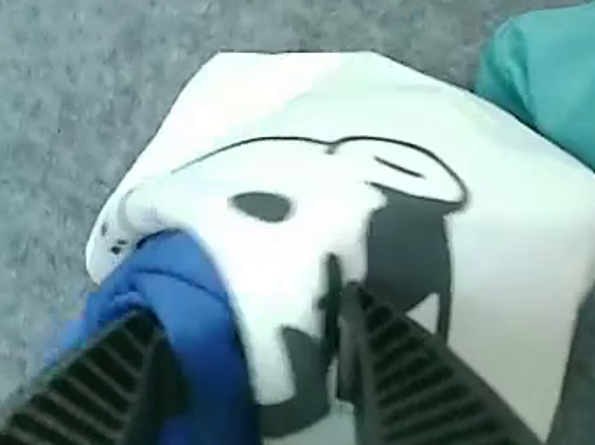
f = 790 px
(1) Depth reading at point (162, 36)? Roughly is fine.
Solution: 27 cm
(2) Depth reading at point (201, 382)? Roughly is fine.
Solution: 13 cm
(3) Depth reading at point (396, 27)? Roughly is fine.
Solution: 28 cm
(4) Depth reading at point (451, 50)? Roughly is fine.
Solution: 28 cm
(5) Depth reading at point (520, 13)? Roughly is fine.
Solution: 28 cm
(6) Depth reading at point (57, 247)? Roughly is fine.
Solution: 26 cm
